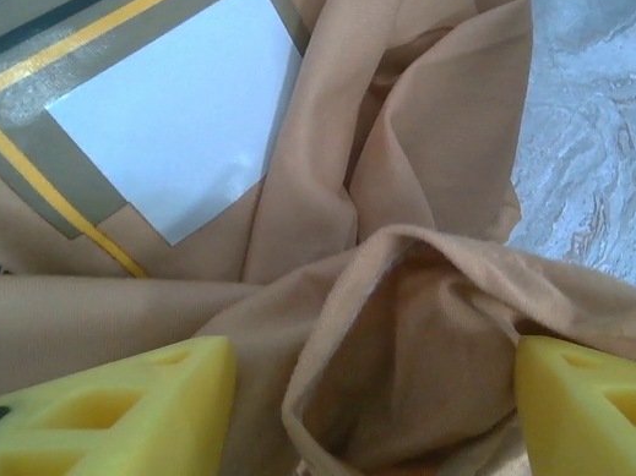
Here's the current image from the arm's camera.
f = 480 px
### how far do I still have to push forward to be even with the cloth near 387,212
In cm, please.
6.1 cm ahead.

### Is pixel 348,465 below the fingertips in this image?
Yes.

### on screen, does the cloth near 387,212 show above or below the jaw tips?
In the photo, the cloth near 387,212 is above the jaw tips.

